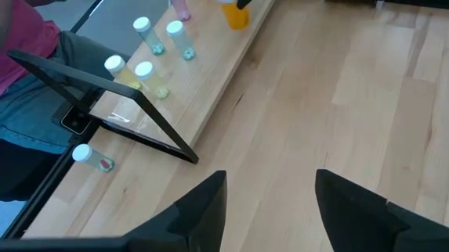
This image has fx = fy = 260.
<question>Suppose the white cap seen at column 82, row 152 gets towed away from the orange bottle seen at column 237, row 16. Which side of the white cap seen at column 82, row 152 is at the back, right or left?
A. right
B. left</question>
<answer>A</answer>
<question>If you average the pixel positions of the white cap seen at column 82, row 152 and the orange bottle seen at column 237, row 16, is the result to the right or left of the white cap seen at column 82, row 152?
A. left
B. right</question>
<answer>B</answer>
